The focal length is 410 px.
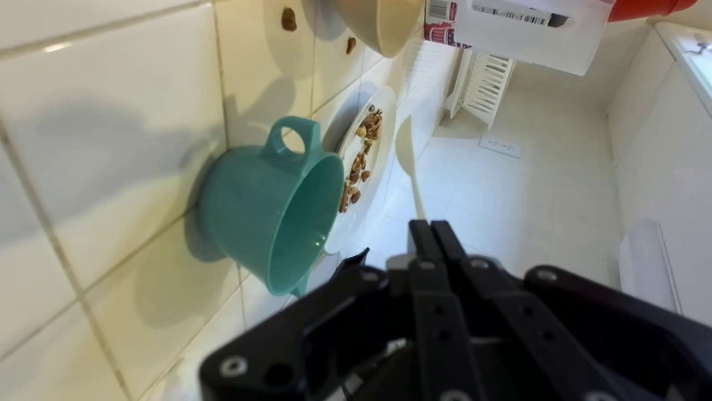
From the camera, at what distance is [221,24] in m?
0.21

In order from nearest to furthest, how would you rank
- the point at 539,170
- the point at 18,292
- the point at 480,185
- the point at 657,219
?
the point at 18,292
the point at 657,219
the point at 480,185
the point at 539,170

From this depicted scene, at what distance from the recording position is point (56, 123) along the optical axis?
151mm

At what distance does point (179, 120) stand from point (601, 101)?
1565 millimetres

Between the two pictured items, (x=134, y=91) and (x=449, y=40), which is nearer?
(x=134, y=91)

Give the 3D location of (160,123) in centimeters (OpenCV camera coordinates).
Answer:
(-9.6, -3.8, 19.8)

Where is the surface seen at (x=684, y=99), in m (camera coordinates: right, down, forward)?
(0.677, -0.209, 0.846)

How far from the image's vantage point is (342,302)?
0.11 metres

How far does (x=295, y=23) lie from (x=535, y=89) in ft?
4.69

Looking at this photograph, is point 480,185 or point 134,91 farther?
point 480,185

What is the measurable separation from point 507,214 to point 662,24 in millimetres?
854

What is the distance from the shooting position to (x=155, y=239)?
0.737 feet

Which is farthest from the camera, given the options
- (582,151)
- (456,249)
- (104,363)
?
(582,151)

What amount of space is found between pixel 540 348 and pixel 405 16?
318 mm

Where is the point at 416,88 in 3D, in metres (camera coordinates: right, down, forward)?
(0.107, -0.204, 0.737)

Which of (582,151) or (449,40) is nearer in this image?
(449,40)

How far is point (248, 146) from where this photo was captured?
265 millimetres

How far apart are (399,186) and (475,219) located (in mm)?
182

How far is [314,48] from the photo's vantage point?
1.040 feet

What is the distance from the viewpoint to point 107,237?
0.19m

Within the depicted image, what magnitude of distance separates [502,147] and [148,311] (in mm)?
1068

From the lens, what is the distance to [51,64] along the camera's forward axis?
0.466 feet

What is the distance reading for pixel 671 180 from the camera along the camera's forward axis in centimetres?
77.5
